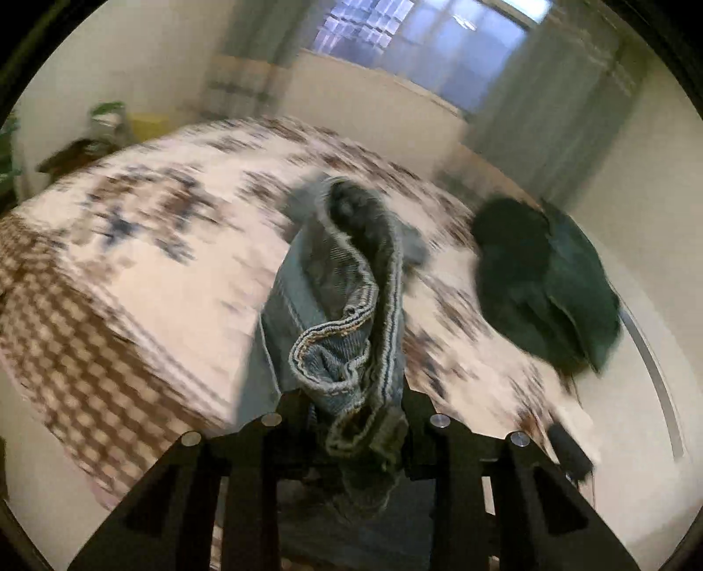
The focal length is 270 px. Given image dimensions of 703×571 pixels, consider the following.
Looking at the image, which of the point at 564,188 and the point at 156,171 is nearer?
the point at 156,171

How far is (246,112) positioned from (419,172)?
1322mm

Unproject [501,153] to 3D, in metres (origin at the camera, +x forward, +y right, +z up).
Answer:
(1.321, 0.930, 0.899)

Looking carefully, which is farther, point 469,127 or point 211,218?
point 469,127

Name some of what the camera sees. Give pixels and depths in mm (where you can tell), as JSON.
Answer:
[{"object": "window", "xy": [439, 40]}, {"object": "dark green garment", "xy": [549, 281], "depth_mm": 556}, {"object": "bed", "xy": [153, 263], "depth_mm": 349}]

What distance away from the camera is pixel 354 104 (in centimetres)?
145.5

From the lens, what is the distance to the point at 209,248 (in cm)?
42.7

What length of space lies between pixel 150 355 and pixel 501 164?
1.866 metres

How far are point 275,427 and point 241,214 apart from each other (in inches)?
21.67

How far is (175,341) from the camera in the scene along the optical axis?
0.972 ft

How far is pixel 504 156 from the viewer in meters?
1.325

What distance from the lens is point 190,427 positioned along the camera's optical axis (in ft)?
0.787

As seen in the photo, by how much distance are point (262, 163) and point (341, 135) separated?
2.808 ft

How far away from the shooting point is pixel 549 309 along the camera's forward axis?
574mm

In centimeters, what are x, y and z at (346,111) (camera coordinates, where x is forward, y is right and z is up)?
(150.0, -4.8, 124.4)

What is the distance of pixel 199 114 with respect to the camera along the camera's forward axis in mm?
1524

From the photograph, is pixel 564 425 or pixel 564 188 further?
pixel 564 188

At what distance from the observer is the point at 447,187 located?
157.4 centimetres
